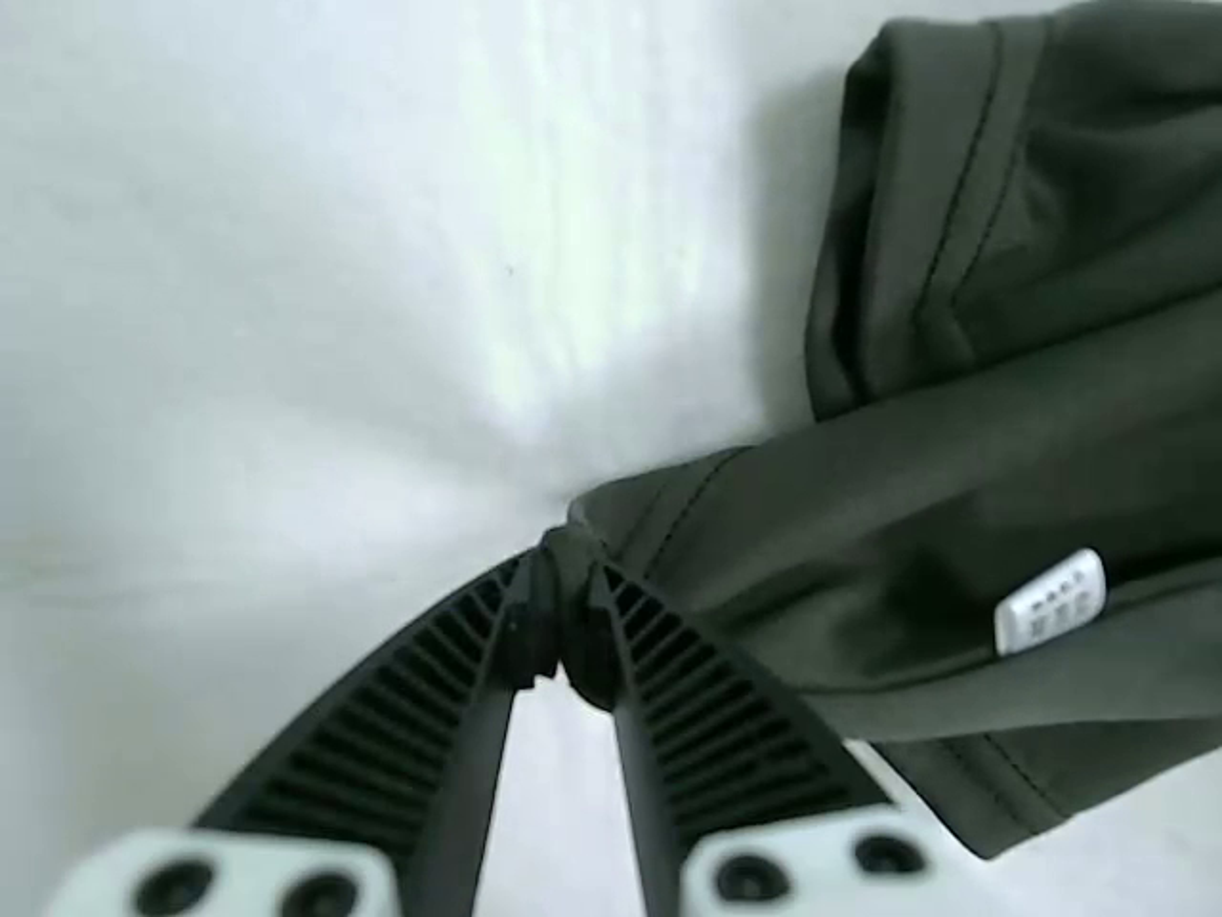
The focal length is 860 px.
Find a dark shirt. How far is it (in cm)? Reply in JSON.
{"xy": [955, 495], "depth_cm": 13.8}
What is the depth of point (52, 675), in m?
0.170
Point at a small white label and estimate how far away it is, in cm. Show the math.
Location: (1049, 602)
Edges: (995, 642), (1105, 573)
Size in the image = √((1105 − 995)² + (642 − 573)²) = 130 px
Real size ≈ 2.1 cm
Distance from the camera = focal length × real size / size in the image = 860 × 2.1 / 130 = 13.9 cm
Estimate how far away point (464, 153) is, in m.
0.132
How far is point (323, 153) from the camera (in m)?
0.132
